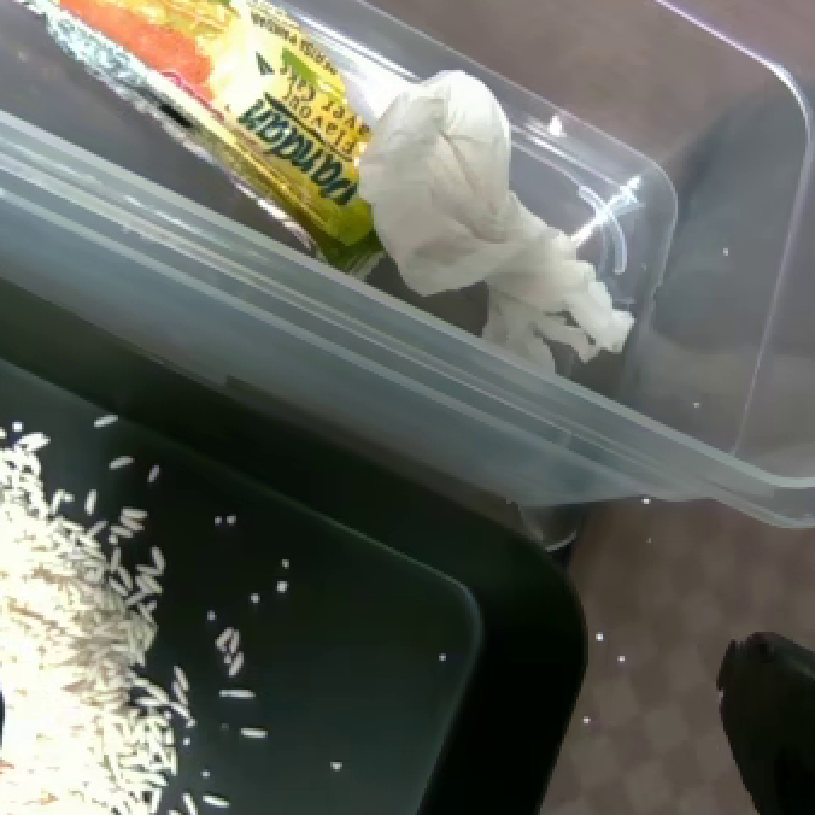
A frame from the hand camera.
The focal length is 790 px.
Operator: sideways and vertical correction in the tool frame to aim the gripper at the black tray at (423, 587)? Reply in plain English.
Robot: Aligning the claw with the black tray at (423, 587) in the tool frame takes 0.020 meters to the right and 0.070 meters down.
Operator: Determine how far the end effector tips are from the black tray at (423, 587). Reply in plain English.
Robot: Measured at the fingertips, my distance to the black tray at (423, 587) is 0.127 meters.
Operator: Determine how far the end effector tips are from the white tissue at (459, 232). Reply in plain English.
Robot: Measured at the fingertips, my distance to the white tissue at (459, 232) is 0.127 meters.
